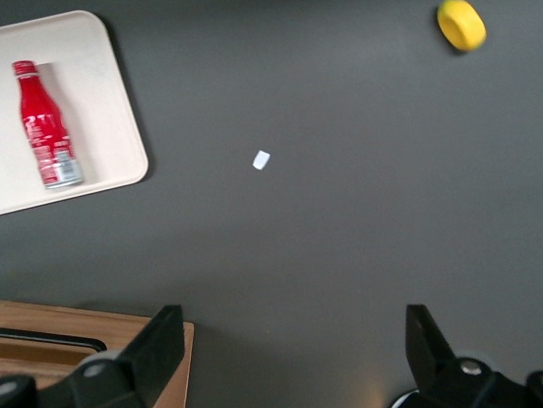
What distance separates the bottle from the camera?
56.5cm

The length of the bottle is what?
19.3cm

